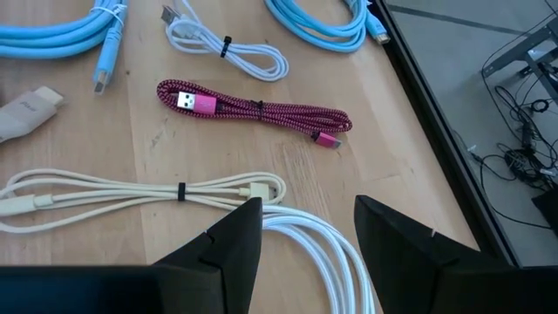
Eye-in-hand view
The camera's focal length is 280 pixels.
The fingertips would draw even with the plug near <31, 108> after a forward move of 7.9 cm.
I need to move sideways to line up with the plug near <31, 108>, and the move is 16.7 cm left.
